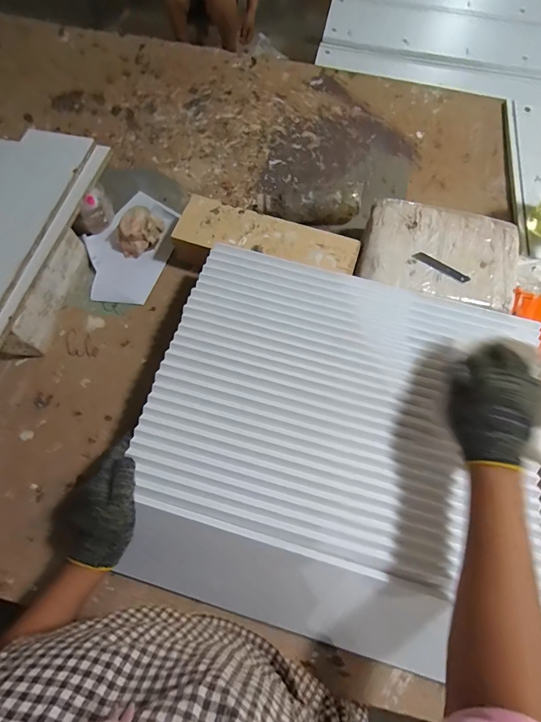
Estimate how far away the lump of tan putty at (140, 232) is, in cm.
70.9
